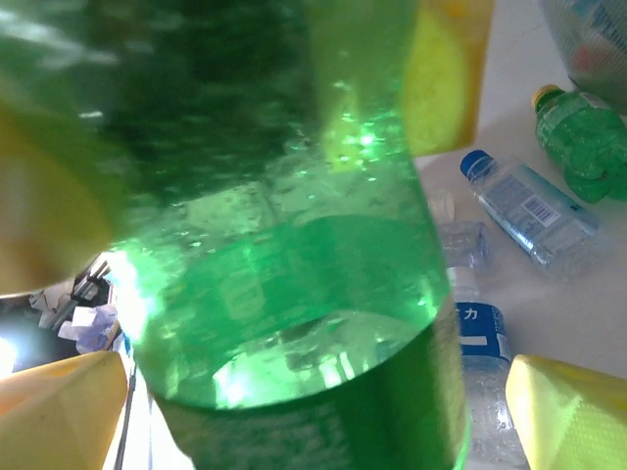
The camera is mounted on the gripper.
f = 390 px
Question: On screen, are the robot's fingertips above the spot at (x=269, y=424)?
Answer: Yes.

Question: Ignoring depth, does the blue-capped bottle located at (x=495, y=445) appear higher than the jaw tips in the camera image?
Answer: No.

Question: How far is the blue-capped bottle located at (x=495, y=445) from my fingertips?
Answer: ~0.305 m.

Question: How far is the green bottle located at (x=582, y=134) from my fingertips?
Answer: ~0.346 m.

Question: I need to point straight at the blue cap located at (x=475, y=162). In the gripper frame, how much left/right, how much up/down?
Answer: Right by 0.170 m and down by 0.042 m.

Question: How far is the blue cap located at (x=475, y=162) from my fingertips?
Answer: ~0.375 m.

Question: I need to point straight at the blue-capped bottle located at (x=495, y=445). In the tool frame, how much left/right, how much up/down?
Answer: Right by 0.150 m and down by 0.227 m.

